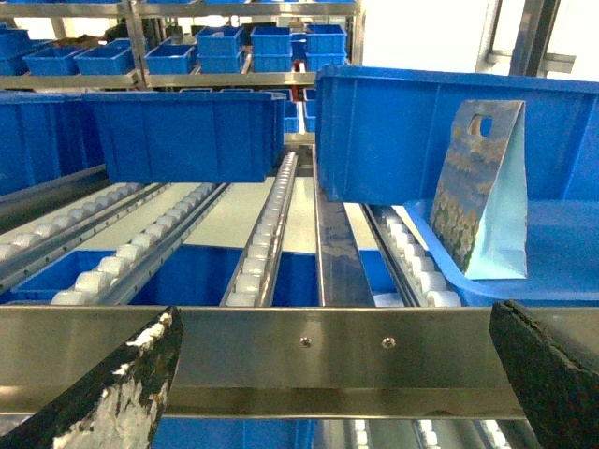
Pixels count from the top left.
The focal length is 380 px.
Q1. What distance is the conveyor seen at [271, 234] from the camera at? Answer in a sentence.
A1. Seen from the camera, the conveyor seen at [271, 234] lies at a depth of 0.470 m.

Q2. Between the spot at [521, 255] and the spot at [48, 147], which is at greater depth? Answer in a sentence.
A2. From the camera's viewpoint, the farther of the spot at [521, 255] and the spot at [48, 147] is the spot at [48, 147].

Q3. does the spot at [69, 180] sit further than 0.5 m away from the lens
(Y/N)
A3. Y

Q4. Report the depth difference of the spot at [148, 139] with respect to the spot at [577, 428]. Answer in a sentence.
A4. The camera's distance to the spot at [148, 139] is greater than its distance to the spot at [577, 428] by 0.626 m.

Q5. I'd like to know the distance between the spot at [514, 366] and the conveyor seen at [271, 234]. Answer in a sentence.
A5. The actual distance between the spot at [514, 366] and the conveyor seen at [271, 234] is close to 0.391 m.

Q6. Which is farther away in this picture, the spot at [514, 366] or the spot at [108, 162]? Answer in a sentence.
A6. Between the spot at [514, 366] and the spot at [108, 162], the greater distance from the camera belongs to the spot at [108, 162].

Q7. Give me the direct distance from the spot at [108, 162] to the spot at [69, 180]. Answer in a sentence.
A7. A string stretched from the spot at [108, 162] to the spot at [69, 180] would measure 0.073 m.

